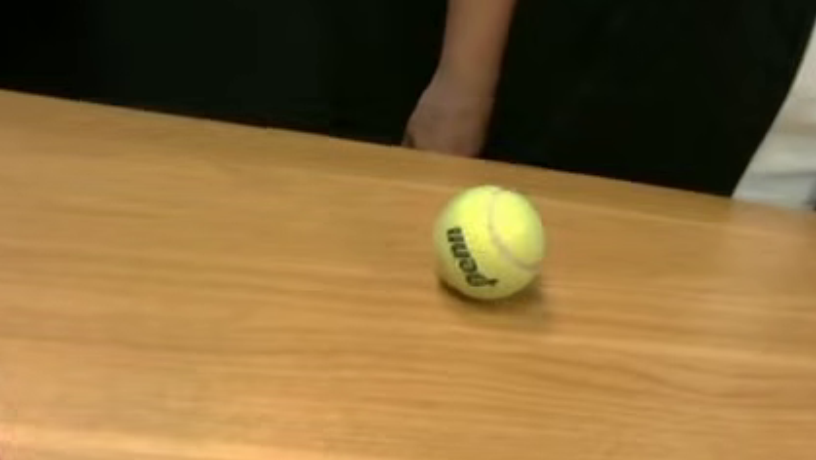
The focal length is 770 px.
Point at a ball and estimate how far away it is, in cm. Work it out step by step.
Pixel: (491, 238)
Edges: (488, 186), (488, 301)
Size in the image = 301 − 186 = 115 px
Physical size ≈ 6.4 cm
Distance = focal length × physical size / size in the image = 770 × 6.4 / 115 = 42.9 cm
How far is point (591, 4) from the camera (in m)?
0.619
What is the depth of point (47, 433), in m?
0.303
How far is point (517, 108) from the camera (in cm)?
67.4
